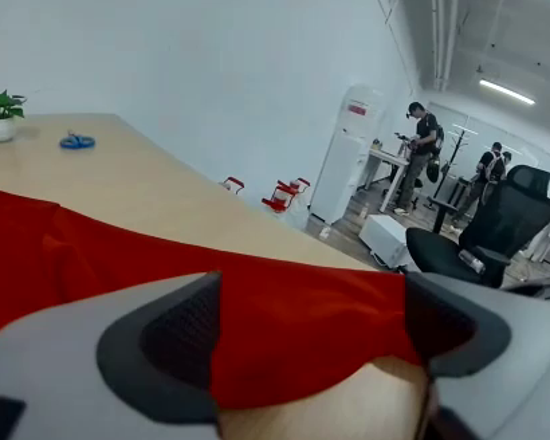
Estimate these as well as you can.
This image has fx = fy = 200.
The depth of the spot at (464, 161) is 118.6 inches.
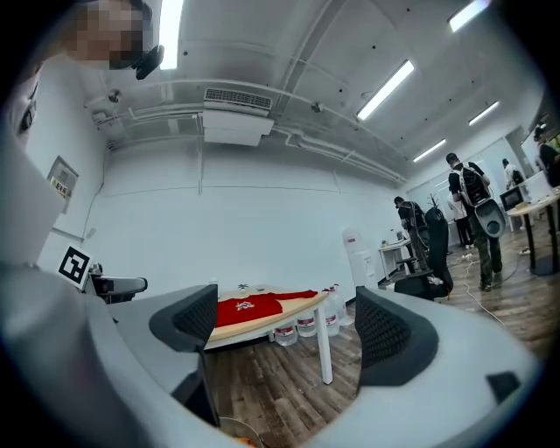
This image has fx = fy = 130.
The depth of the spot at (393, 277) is 90.3 inches.
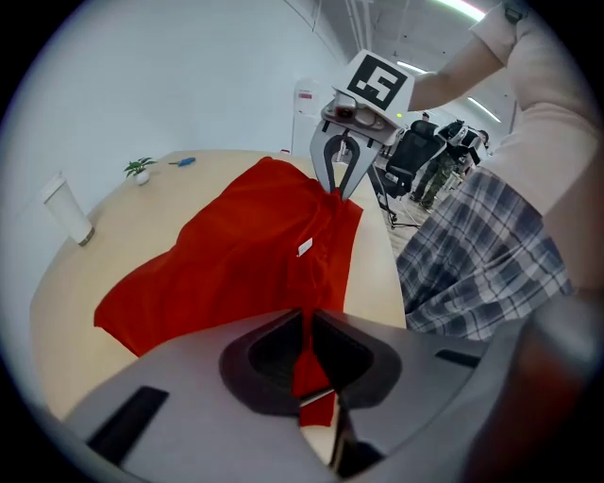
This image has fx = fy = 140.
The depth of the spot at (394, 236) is 56.3 inches.
